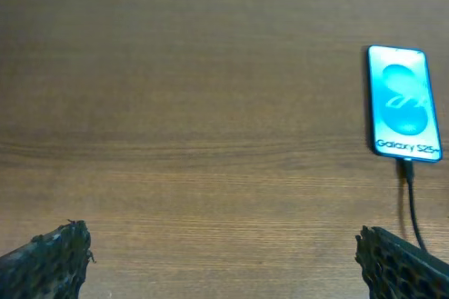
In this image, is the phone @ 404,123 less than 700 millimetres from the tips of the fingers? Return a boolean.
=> True
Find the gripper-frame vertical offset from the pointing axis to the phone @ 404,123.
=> 68 millimetres down
